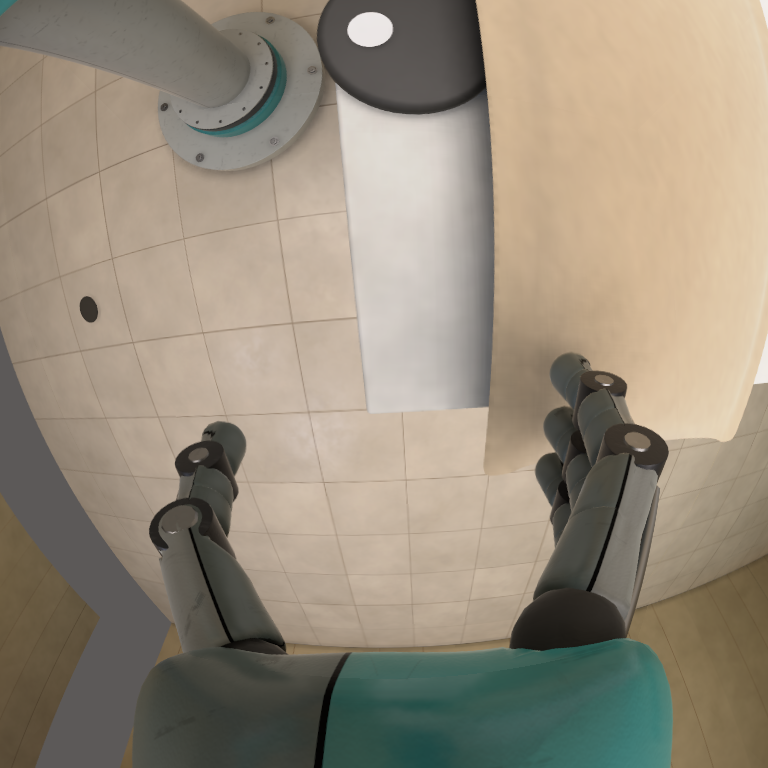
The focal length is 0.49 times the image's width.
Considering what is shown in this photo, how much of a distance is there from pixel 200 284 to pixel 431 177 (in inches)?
41.98

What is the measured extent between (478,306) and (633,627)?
287.3 centimetres

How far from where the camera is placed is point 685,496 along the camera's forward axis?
1378mm

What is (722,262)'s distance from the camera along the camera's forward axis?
0.100 m

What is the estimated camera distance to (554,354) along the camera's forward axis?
126 millimetres

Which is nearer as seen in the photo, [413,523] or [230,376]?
[230,376]

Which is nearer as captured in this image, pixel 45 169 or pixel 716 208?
pixel 716 208

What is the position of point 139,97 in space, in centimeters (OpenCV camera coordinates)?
(-73.3, -85.9, 72.0)

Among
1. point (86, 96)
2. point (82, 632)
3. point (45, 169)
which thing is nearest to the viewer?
point (86, 96)

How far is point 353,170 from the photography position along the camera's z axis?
123mm

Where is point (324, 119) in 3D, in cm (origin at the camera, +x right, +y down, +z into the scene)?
(-15.4, -68.3, 79.4)

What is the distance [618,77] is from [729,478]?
223.7cm

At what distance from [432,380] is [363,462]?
1151 mm

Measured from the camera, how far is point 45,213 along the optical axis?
0.858 metres

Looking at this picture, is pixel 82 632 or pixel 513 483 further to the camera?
pixel 82 632

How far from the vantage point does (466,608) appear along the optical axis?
5.701 feet

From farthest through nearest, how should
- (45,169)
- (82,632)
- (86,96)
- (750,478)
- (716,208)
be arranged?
(82,632) > (750,478) > (45,169) > (86,96) > (716,208)

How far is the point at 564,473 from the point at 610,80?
0.129 m

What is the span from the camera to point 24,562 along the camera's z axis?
168.2 centimetres

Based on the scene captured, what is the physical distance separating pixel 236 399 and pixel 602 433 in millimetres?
1228

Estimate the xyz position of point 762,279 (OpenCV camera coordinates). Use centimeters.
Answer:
(17.4, -4.8, 10.4)

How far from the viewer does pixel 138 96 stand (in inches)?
28.27

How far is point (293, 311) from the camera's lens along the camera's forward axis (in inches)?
40.89
